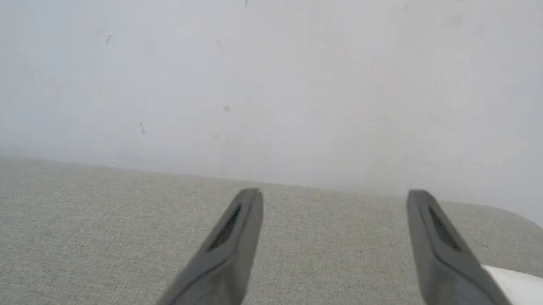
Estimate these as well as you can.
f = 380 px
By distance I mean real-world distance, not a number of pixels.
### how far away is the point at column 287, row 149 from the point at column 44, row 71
350 mm

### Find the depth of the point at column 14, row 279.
313 mm

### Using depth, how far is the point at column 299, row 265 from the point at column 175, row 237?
115 mm

